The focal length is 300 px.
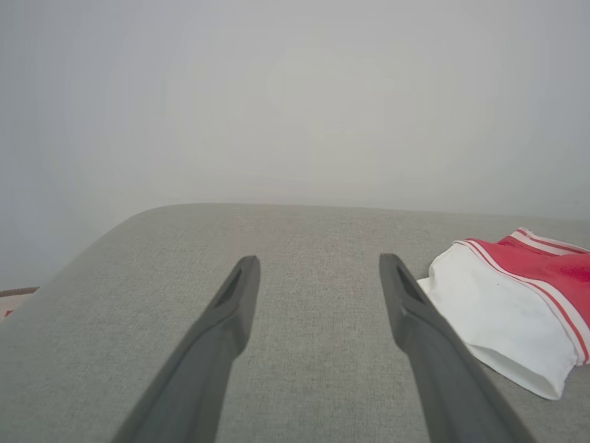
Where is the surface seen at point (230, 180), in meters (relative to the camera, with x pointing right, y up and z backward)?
(-0.138, 0.087, -0.661)

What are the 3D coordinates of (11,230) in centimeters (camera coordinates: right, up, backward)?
(-63.7, -2.0, -71.3)

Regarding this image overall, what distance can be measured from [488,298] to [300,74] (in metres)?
0.466

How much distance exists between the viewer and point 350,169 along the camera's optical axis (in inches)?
24.33

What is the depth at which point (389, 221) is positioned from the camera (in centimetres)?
39.9

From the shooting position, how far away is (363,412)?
199mm

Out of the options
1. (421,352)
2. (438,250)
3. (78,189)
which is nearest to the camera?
(421,352)

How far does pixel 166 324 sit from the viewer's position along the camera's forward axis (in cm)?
27.4

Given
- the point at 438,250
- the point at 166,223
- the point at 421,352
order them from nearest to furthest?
the point at 421,352
the point at 438,250
the point at 166,223

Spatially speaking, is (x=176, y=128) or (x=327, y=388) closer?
(x=327, y=388)

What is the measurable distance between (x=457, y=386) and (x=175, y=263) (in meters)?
0.339

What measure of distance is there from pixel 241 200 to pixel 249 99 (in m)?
0.214

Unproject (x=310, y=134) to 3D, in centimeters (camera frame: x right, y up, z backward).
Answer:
(3.1, 17.0, -59.0)

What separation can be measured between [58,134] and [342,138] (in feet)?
1.916

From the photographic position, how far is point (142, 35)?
0.531m

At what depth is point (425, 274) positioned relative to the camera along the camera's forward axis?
11.69 inches

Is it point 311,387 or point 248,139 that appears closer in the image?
point 311,387

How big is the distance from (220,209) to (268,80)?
256 mm

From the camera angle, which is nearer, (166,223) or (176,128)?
(166,223)

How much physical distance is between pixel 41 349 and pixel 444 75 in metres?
0.651

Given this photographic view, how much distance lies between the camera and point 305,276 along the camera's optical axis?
1.022ft

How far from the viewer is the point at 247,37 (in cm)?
51.4

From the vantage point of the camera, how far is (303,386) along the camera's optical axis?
217 millimetres
